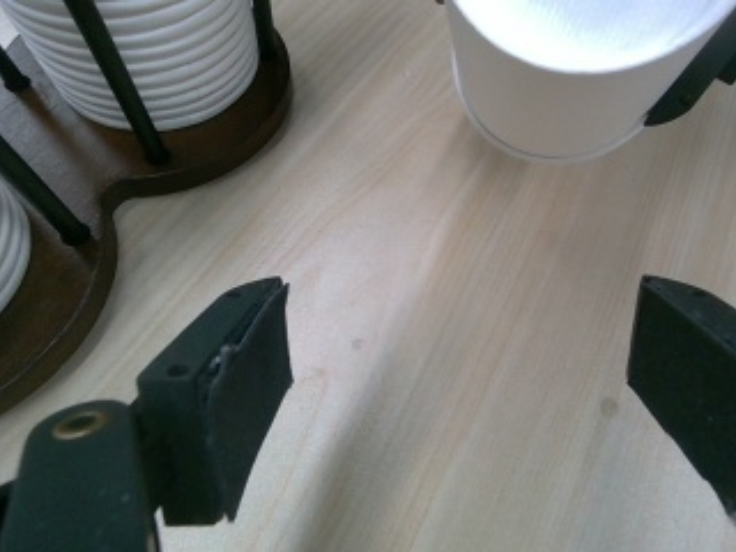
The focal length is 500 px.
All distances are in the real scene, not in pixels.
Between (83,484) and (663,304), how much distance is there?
0.288 feet

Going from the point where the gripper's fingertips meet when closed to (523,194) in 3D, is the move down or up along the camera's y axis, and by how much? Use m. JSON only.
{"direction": "up", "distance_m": 0.040}

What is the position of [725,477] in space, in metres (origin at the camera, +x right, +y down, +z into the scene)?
(0.053, 0.030, 0.069)

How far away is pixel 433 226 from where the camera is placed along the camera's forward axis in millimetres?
187

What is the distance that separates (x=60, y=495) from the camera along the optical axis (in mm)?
54

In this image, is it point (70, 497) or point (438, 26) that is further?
point (438, 26)

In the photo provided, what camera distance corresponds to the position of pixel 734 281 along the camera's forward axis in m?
0.18

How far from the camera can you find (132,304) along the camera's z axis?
169mm

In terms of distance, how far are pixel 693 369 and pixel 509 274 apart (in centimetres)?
10.4

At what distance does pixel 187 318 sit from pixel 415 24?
0.17 meters

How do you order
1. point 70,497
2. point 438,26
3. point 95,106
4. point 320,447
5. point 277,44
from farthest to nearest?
point 438,26 > point 277,44 > point 95,106 > point 320,447 > point 70,497

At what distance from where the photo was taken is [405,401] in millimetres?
156

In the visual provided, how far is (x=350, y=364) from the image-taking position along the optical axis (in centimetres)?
16.2

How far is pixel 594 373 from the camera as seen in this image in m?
0.16

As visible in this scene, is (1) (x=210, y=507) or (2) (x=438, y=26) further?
(2) (x=438, y=26)

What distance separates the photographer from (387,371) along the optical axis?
161 mm

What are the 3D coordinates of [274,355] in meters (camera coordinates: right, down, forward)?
(-0.017, 0.015, 0.094)

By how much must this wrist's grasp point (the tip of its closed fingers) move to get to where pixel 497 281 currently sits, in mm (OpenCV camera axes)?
(27, -5, 64)

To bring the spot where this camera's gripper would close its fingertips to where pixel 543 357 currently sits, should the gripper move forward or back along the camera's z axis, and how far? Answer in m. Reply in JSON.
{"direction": "forward", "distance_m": 0.052}

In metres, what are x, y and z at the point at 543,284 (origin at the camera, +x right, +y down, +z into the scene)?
(0.064, 0.003, 0.177)

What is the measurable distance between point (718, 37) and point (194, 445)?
0.15 metres

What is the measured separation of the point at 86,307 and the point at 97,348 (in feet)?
0.04

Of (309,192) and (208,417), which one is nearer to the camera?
(208,417)

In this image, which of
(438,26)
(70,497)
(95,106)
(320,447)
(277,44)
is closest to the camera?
(70,497)

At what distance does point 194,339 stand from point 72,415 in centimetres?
1.8

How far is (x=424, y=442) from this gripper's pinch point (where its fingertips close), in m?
0.06

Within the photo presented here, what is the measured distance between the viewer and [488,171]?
0.656ft
